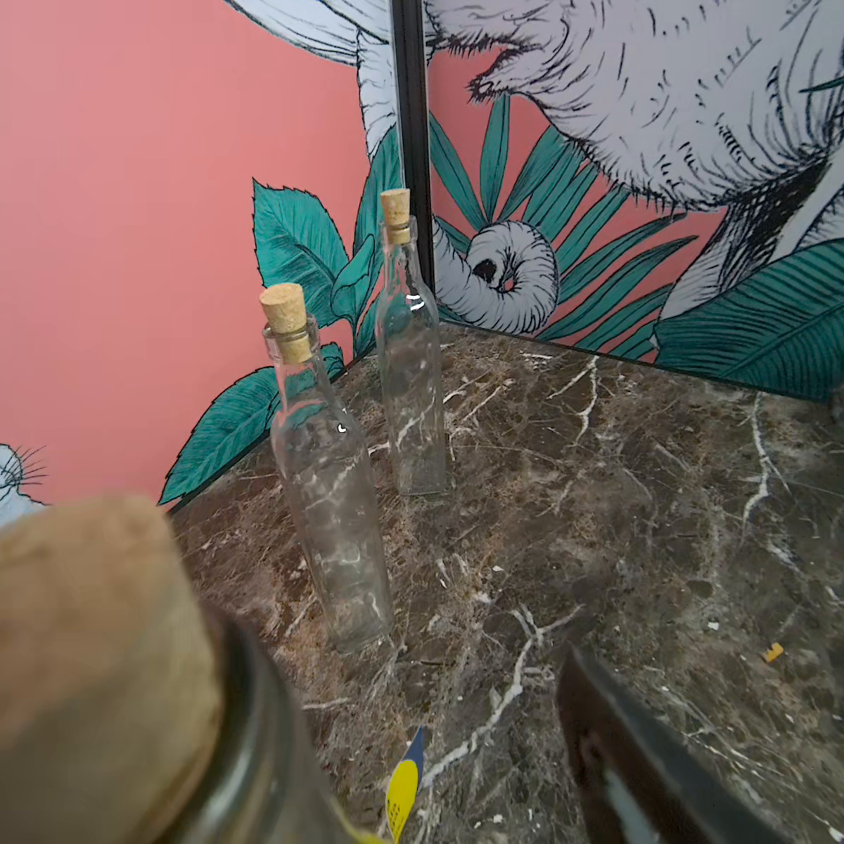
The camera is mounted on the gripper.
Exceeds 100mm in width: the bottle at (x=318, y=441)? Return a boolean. False
